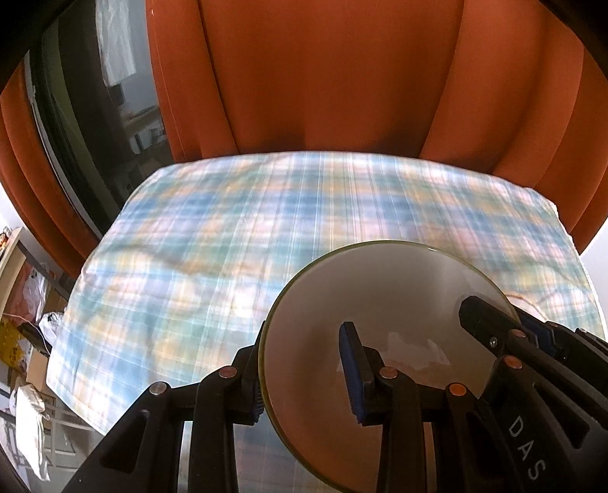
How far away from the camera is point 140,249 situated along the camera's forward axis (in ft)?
1.064

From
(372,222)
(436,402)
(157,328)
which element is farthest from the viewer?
(372,222)

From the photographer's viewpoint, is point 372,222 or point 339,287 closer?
point 339,287

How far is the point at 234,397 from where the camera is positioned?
0.207 ft

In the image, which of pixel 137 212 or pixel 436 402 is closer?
pixel 436 402

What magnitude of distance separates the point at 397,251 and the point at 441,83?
42.9 cm

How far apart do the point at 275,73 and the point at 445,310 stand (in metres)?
0.451

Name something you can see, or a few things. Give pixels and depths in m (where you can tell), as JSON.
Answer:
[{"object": "dark window", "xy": [74, 113]}, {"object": "plaid tablecloth", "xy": [266, 228], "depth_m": 0.343}]

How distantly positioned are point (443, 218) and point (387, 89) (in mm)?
264

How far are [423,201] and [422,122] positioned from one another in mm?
181

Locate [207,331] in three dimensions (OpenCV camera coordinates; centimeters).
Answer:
(-11.0, 9.4, 24.1)

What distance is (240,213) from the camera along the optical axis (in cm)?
36.9

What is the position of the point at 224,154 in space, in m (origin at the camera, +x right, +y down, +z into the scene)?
(-0.184, -0.216, 0.502)

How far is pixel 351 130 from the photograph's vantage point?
449 millimetres

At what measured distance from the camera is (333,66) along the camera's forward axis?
33.6cm

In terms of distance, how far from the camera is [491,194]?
1.354ft

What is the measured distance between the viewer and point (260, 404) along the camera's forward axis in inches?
2.59

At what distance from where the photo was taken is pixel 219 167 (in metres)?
0.469
